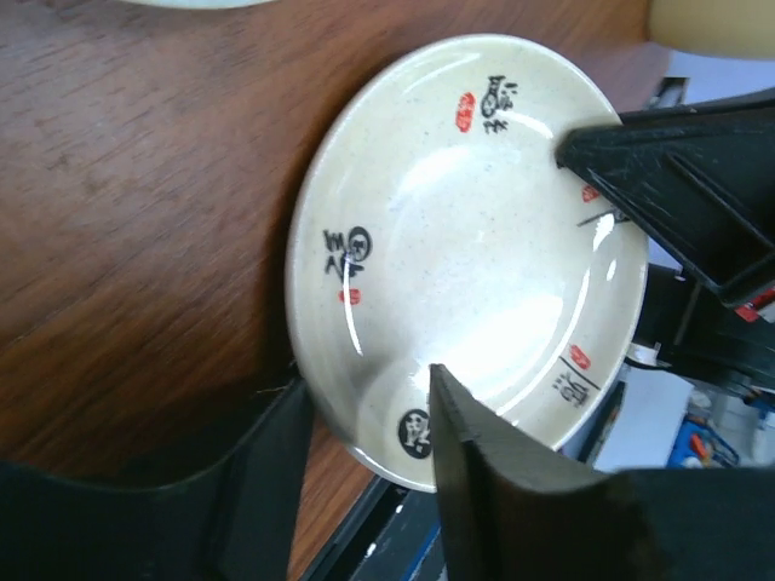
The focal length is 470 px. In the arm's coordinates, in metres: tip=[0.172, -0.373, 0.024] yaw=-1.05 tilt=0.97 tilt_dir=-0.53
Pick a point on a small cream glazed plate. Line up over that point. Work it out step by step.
Small cream glazed plate: pixel (445, 245)
Spot straight below the gripper: (359, 367)
Error right in the image ≈ 0.045 m
Error up in the image ≈ 0.031 m
Image right, in the arm's axes = (cos(yaw), sin(yaw)) = (cos(-1.05), sin(-1.05)) = (0.498, -0.867)
Image up, in the arm's axes = (-sin(yaw), cos(yaw)) = (0.867, 0.498)
Move = error right × image right + error up × image up = 0.045 × (0.498, -0.867) + 0.031 × (0.867, 0.498) = (0.049, -0.024) m
Goal = tip + move = (0.172, -0.373) + (0.049, -0.024) = (0.221, -0.397) m
Distance to move = √(0.049² + (-0.024)²) = 0.055 m
Lined up before moving (within 0.02 m)? 0.055 ≥ 0.02, so no
